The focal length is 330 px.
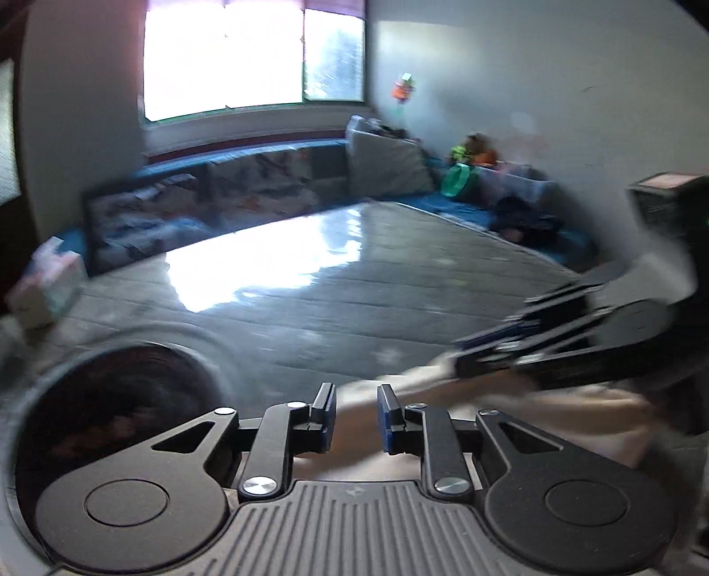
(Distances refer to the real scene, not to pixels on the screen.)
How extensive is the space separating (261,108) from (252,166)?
1021mm

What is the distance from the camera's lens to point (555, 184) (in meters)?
1.64

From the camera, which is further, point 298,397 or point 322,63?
point 322,63

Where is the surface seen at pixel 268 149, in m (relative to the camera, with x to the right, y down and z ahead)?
(-0.499, -0.934, 1.696)

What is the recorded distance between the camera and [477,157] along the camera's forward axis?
1.95m

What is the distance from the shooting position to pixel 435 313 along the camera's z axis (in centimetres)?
31.9

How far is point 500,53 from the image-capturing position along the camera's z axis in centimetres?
150.3

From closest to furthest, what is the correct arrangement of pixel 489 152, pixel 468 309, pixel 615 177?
pixel 468 309, pixel 615 177, pixel 489 152

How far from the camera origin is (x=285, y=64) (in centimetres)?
217.5

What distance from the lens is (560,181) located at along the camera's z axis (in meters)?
1.60

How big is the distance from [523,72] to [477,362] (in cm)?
221.8

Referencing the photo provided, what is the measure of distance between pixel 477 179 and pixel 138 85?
209.6 centimetres

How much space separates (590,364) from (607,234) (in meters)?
1.95

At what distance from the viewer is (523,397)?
0.21m

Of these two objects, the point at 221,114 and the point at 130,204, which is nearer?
the point at 130,204

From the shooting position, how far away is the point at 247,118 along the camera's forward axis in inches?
84.62

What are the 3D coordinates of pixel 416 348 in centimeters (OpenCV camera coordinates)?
(5.3, 3.2, 27.5)

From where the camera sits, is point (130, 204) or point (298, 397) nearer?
point (298, 397)

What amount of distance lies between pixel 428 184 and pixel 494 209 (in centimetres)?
78.5

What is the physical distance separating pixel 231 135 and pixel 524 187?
6.815ft

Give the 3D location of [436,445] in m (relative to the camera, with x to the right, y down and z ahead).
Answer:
(0.022, 0.036, 0.080)

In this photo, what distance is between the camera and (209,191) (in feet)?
5.14

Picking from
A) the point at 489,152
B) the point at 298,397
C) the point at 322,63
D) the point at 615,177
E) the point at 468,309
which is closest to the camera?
the point at 298,397
